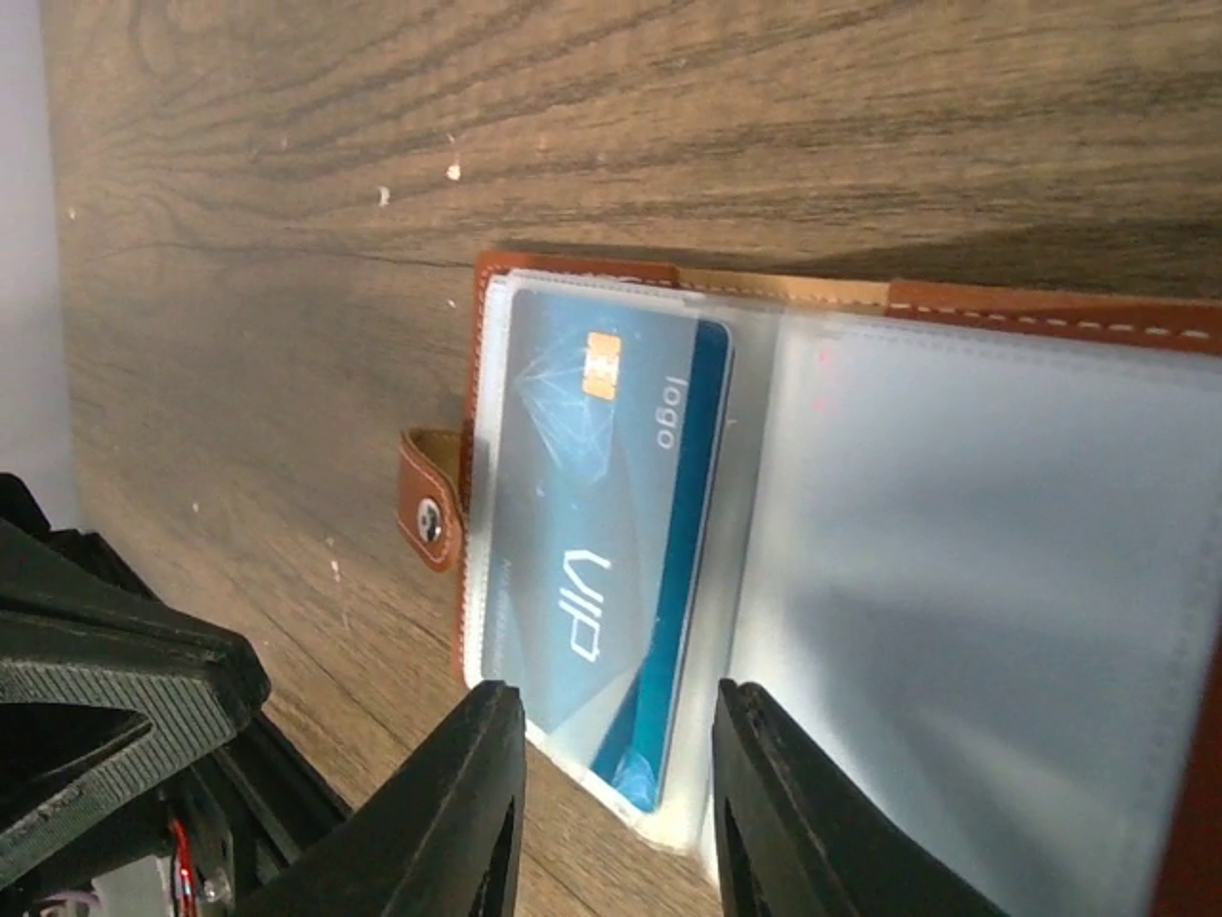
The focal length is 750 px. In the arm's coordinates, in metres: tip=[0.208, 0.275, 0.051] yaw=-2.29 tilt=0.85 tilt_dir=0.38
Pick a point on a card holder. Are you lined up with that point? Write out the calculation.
Card holder: pixel (1041, 333)
Spot straight below the gripper: (742, 674)
Error right in the picture: about 0.038 m
Error up in the picture: about 0.049 m
Picture right, in the arm's axes = (cos(yaw), sin(yaw)) = (cos(-2.29), sin(-2.29)) = (-0.659, -0.752)
Picture up, in the arm's axes = (-sin(yaw), cos(yaw)) = (0.752, -0.659)
Move = error right * picture right + error up * picture up = 0.038 * (-0.659, -0.752) + 0.049 * (0.752, -0.659) = (0.012, -0.061) m
New position = tip + move = (0.208, 0.275) + (0.012, -0.061) = (0.220, 0.214) m
Length of the move = sqrt(0.012^2 + (-0.061)^2) = 0.062 m
Lined up (within 0.02 m)? 0.062 >= 0.02, so no
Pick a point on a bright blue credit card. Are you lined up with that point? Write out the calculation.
Bright blue credit card: pixel (613, 386)
Spot straight below the gripper: (742, 674)
Error right in the picture: about -0.027 m
Error up in the picture: about 0.043 m
Picture right, in the arm's axes = (cos(yaw), sin(yaw)) = (cos(-2.29), sin(-2.29)) = (-0.659, -0.752)
Picture up, in the arm's axes = (-sin(yaw), cos(yaw)) = (0.752, -0.659)
Move = error right * picture right + error up * picture up = -0.027 * (-0.659, -0.752) + 0.043 * (0.752, -0.659) = (0.050, -0.008) m
New position = tip + move = (0.208, 0.275) + (0.050, -0.008) = (0.258, 0.267) m
Length of the move = sqrt(0.050^2 + (-0.008)^2) = 0.051 m
Lined up (within 0.02 m)? 0.051 >= 0.02, so no
